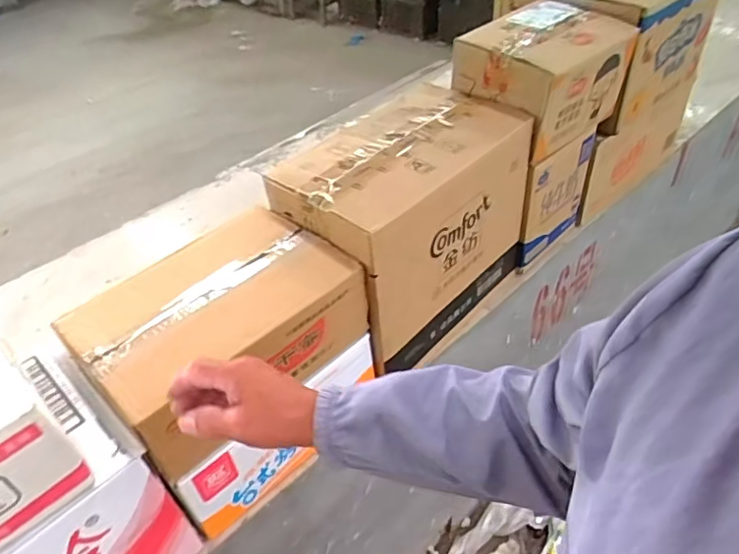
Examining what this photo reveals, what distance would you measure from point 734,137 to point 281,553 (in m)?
1.693

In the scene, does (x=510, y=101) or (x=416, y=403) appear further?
(x=510, y=101)

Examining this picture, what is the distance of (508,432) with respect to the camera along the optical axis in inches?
18.87

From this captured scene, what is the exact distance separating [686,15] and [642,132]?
22.5 cm

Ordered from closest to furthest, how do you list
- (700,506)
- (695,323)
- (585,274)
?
(700,506) < (695,323) < (585,274)

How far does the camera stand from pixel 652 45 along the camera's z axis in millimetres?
989

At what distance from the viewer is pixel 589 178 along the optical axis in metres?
1.106

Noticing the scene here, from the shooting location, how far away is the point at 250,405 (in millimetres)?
483

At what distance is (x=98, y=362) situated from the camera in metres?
0.649

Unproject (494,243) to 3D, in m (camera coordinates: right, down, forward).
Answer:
(0.213, -0.058, 0.966)

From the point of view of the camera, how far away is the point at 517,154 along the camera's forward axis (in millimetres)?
884

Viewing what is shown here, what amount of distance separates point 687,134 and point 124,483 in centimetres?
140.0

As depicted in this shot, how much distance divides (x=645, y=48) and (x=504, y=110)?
0.316 meters

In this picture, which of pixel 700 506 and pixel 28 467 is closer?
pixel 700 506

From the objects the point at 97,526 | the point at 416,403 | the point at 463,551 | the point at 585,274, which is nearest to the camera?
the point at 416,403

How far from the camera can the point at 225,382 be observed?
49.8 cm

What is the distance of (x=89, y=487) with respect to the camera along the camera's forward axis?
58.4 centimetres

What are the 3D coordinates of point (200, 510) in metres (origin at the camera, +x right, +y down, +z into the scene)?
(-0.213, 0.295, 0.719)

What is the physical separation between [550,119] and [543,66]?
3.65 inches

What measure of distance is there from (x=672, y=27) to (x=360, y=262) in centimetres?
75.5

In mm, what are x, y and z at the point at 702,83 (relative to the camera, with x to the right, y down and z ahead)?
(913, -530, 1561)

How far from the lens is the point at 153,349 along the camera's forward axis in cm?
63.1

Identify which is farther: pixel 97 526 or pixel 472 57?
pixel 472 57
